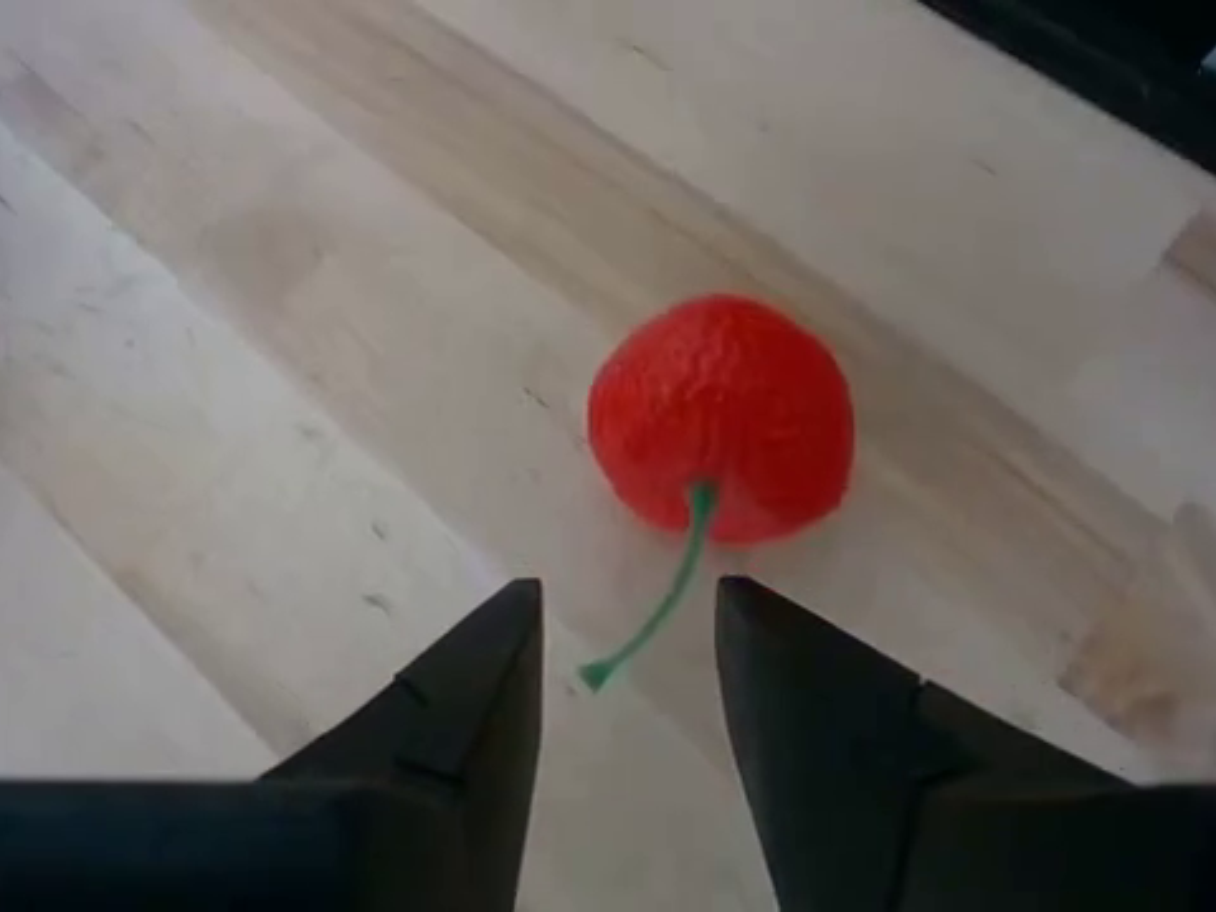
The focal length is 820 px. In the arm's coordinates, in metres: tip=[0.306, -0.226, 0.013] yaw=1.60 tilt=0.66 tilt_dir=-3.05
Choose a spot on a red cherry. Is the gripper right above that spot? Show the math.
Red cherry: at (720, 416)
Spot straight below the gripper: (629, 628)
Offset right in the picture ≈ 0.012 m
Offset up in the picture ≈ 0.025 m
Picture right, in the arm's axes = (cos(yaw), sin(yaw)) = (cos(1.60), sin(1.60)) = (-0.029, 1.000)
Picture up, in the arm's axes = (-sin(yaw), cos(yaw)) = (-1.000, -0.029)
Move = offset right × picture right + offset up × picture up = 0.012 × (-0.029, 1.000) + 0.025 × (-1.000, -0.029) = (-0.025, 0.011) m
Target = tip + move = (0.306, -0.226) + (-0.025, 0.011) = (0.281, -0.215) m
Distance to move = √((-0.025)² + 0.011²) = 0.027 m
Lined up (within 0.02 m)? 0.027 ≥ 0.02, so no
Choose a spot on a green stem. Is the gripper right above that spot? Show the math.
Green stem: at (659, 601)
Spot straight below the gripper: (629, 628)
Offset right in the picture ≈ 0.004 m
Offset up in the picture ≈ 0.004 m
Picture right, in the arm's axes = (cos(yaw), sin(yaw)) = (cos(1.60), sin(1.60)) = (-0.029, 1.000)
Picture up, in the arm's axes = (-sin(yaw), cos(yaw)) = (-1.000, -0.029)
Move = offset right × picture right + offset up × picture up = 0.004 × (-0.029, 1.000) + 0.004 × (-1.000, -0.029) = (-0.004, 0.004) m
Target = tip + move = (0.306, -0.226) + (-0.004, 0.004) = (0.302, -0.222) m
Distance to move = √((-0.004)² + 0.004²) = 0.006 m
Lined up (within 0.02 m)? 0.006 < 0.02, so yes
